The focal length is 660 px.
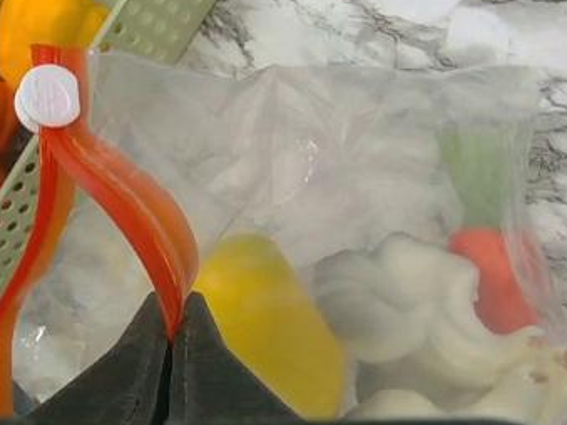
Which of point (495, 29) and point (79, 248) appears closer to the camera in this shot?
point (495, 29)

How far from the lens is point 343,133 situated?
1.301ft

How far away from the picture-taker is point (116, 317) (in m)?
0.442

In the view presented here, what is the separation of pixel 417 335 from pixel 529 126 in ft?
0.446

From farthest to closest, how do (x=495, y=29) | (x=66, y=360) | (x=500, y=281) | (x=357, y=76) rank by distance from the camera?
1. (x=66, y=360)
2. (x=357, y=76)
3. (x=495, y=29)
4. (x=500, y=281)

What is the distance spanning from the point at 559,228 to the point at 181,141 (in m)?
0.230

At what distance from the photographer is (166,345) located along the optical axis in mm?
107

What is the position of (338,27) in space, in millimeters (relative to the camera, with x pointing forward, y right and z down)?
(411, 33, -113)

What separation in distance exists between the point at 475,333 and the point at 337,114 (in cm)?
16.3

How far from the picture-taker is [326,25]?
16.30 inches

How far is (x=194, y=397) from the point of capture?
0.084 m

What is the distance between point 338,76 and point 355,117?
30 mm

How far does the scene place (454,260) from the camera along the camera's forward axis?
324 millimetres

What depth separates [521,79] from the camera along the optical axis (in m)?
0.363

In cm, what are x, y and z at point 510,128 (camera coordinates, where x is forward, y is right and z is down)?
(36.1, 11.8, -4.4)

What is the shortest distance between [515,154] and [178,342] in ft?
0.947

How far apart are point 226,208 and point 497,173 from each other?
0.156 meters

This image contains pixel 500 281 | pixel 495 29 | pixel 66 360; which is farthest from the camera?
pixel 66 360

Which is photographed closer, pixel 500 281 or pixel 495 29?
pixel 500 281

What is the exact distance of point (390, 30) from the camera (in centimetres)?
39.7

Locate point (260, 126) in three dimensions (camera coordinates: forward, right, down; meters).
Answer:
(0.419, -0.016, -0.055)

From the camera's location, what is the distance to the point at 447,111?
0.376 m
